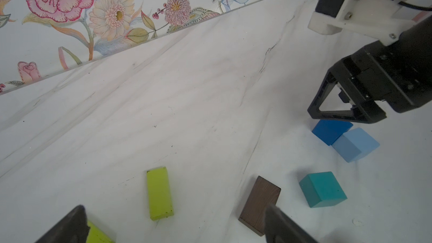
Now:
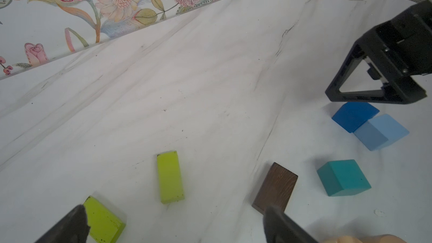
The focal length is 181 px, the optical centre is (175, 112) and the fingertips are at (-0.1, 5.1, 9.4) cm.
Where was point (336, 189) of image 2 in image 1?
[316, 200]
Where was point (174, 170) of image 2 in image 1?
[163, 186]
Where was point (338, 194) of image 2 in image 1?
[318, 205]
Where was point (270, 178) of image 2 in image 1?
[255, 192]
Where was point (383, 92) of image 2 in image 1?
[352, 112]
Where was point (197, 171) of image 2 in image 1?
[185, 186]
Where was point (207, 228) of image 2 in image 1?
out of view
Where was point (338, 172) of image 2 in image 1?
[317, 184]
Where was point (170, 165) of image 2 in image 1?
[159, 181]
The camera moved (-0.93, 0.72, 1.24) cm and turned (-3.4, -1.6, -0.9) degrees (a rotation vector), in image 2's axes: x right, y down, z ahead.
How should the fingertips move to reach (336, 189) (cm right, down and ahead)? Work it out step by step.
In image 1: (316, 200)
Lens distortion: small
Corrected for the turn = (316, 200) rotated by (3.4, 1.6, 0.9) degrees = (319, 191)
Parallax in x = 319 - 336 = -17 px
Pixels from centre = 319 - 175 = 144 px
Depth = (focal length * move right - pixels from centre * move ahead) / parallax = (181 * (-0.93) - 144 * 1.24) / (-17) = (-168.33 - 178.56) / (-17) = -346.89 / (-17) = 20.4 cm
Right of the camera ~ 18.2 cm
Down from the camera ~ 8.1 cm
From the fingertips = (right, down, depth) - fingertips = (18.2, 8.1, 20.4) - (-0.1, 5.1, 9.4) = (18.3, 3.0, 11.0) cm
Between the fingers? no
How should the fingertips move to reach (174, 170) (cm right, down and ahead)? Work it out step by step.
In image 1: (163, 186)
Lens distortion: small
Corrected for the turn = (163, 186) rotated by (3.4, 1.6, 0.9) degrees = (167, 173)
Parallax in x = 167 - 174 = -7 px, too small to triangulate
Depth ~ 24.6 cm
Right of the camera ~ -0.2 cm
Down from the camera ~ 7.4 cm
From the fingertips = (right, down, depth) - fingertips = (-0.2, 7.4, 24.6) - (-0.1, 5.1, 9.4) = (-0.1, 2.3, 15.2) cm
Between the fingers? no
